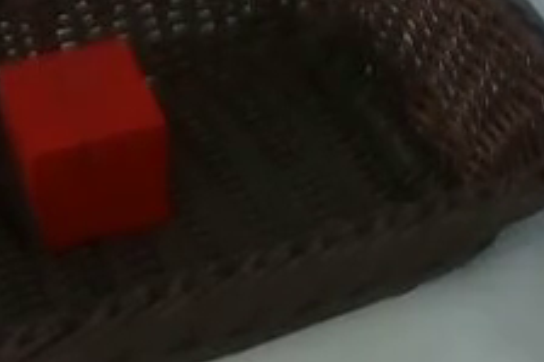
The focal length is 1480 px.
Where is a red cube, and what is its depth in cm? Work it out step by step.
Pixel: (81, 112)
Endpoints: (68, 52), (111, 234)
Span in pixels = sqrt((111 - 68)^2 + (234 - 52)^2) = 187 px
Actual span ≈ 6.7 cm
Distance from the camera = focal length * actual span / span in pixels = 1480 * 6.7 / 187 = 53.0 cm
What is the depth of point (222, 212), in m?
0.558
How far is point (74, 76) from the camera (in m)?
0.526
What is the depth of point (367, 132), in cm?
58.5
